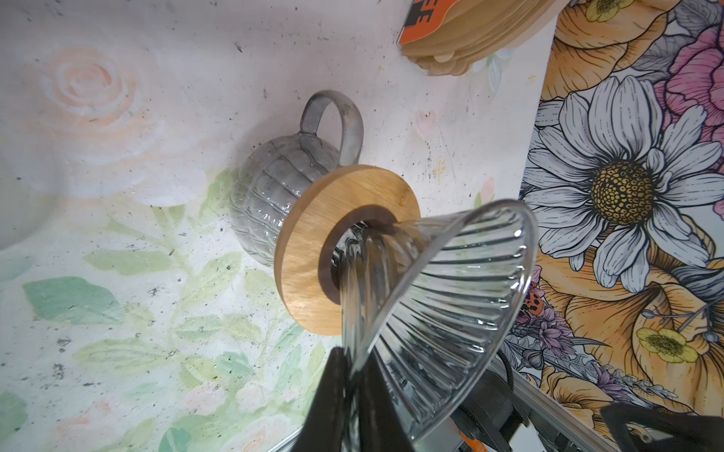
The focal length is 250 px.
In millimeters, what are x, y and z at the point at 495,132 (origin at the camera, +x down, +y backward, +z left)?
(-122, -388, -218)

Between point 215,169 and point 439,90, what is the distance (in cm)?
25.3

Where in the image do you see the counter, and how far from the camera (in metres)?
[117, 273], 0.177 metres

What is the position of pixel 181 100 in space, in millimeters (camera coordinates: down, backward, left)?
(-72, -168, 113)

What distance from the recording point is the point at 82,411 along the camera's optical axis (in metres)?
0.190

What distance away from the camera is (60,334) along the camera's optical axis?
0.169 meters

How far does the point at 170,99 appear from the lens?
0.165 m

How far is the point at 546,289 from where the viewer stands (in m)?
0.571

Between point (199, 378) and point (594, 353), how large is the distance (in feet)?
2.345

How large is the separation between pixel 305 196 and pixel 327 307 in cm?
6.3

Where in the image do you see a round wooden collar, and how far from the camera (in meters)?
(313, 251), 0.130 meters

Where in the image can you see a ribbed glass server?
(270, 195)

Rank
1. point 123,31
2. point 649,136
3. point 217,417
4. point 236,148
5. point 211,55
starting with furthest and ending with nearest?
point 649,136, point 217,417, point 236,148, point 211,55, point 123,31

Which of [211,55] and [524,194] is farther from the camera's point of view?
[524,194]

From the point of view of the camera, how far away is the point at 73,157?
14.9 cm

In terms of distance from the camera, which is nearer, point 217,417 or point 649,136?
point 217,417

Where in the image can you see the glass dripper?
(450, 297)

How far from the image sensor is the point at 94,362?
0.185 metres

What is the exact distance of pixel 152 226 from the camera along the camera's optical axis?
0.590ft

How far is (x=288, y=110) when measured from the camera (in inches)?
8.20

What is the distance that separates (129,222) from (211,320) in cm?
10.0
